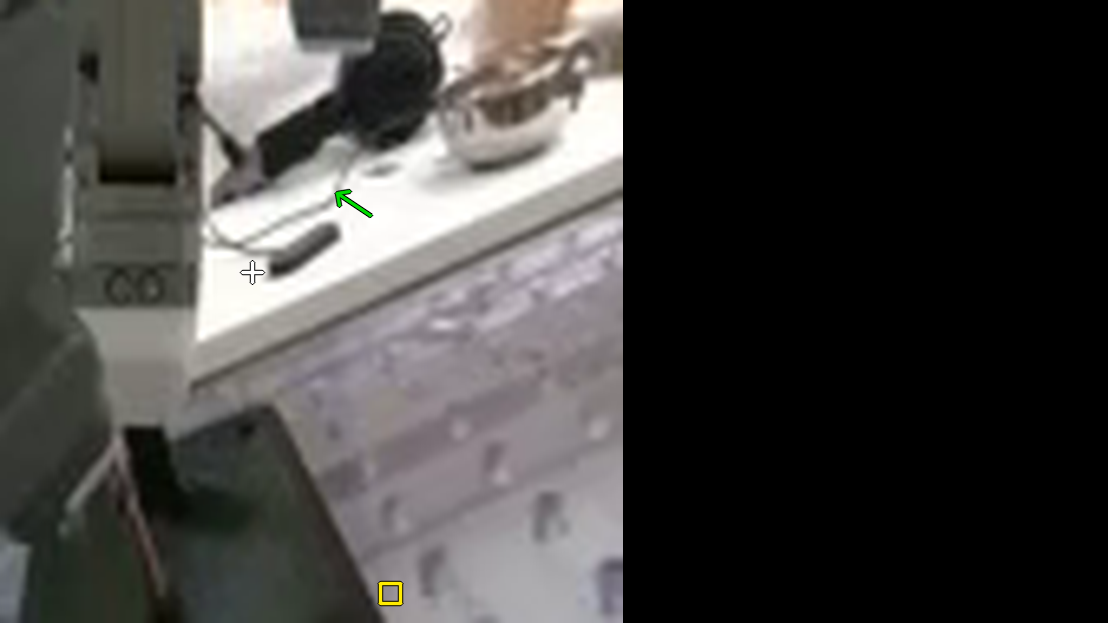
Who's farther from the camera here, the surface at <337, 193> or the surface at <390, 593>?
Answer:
the surface at <337, 193>
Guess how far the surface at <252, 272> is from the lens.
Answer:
69 centimeters
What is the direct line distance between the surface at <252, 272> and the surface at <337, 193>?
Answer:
15 centimeters
